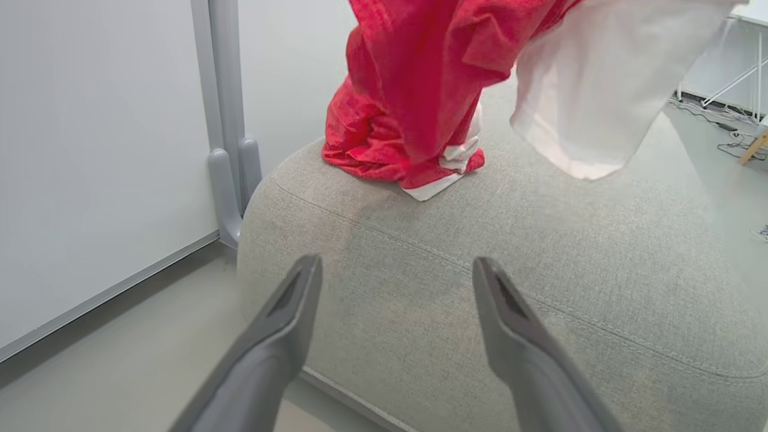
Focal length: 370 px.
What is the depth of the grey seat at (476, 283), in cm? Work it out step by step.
Actual span ≈ 51.6 cm
Endpoints: (241, 235), (766, 343)
Apparent span = √((766 − 241)² + (343 − 235)²) = 536 px
Depth = focal length × actual span / apparent span = 370 × 51.6 / 536 = 35.6 cm
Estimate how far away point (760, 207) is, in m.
1.706
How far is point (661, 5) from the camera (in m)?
0.177
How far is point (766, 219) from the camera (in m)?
1.600
